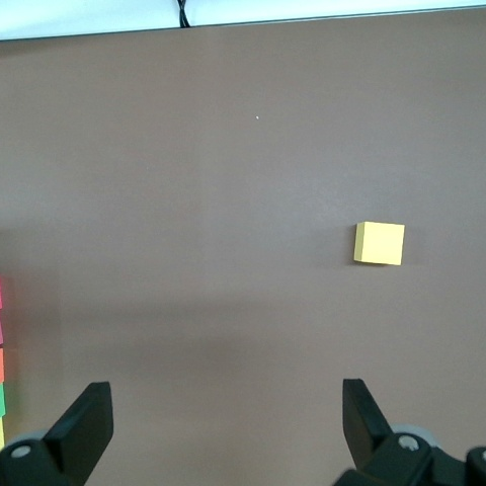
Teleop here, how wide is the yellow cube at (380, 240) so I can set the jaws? 7.2 cm
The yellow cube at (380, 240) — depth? 60.1 cm
